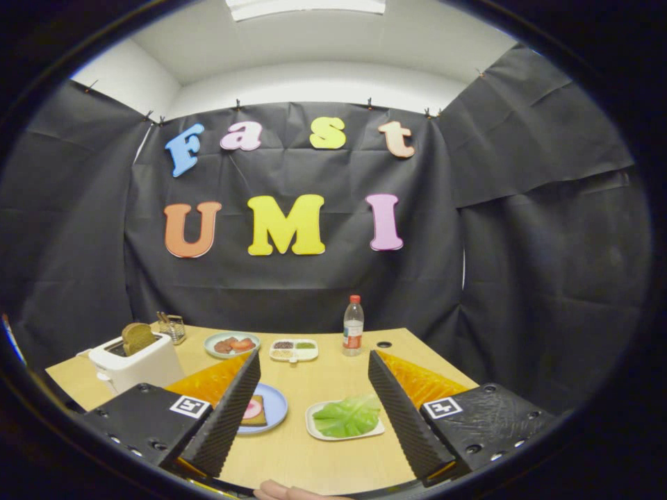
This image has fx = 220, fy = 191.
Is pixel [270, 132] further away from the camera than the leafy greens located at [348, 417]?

yes

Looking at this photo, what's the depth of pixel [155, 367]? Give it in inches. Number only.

10.3

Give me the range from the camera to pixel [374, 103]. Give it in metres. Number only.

1.071

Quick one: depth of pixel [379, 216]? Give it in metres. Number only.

1.041

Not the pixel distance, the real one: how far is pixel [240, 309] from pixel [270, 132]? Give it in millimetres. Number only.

1045

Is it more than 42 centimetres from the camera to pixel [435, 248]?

yes

